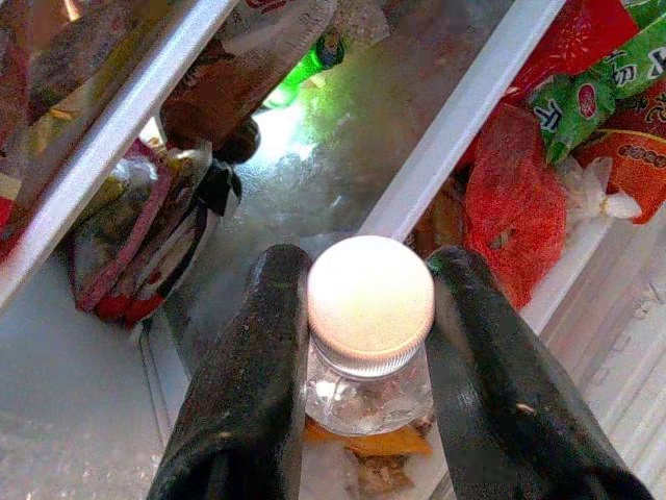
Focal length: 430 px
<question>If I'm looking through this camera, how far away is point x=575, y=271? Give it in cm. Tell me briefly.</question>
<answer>I'd estimate 40.3 cm.</answer>
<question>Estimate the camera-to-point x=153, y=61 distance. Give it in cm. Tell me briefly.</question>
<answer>15.4 cm, roughly.</answer>
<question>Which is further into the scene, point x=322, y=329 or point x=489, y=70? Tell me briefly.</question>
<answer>I'd go with point x=489, y=70.</answer>
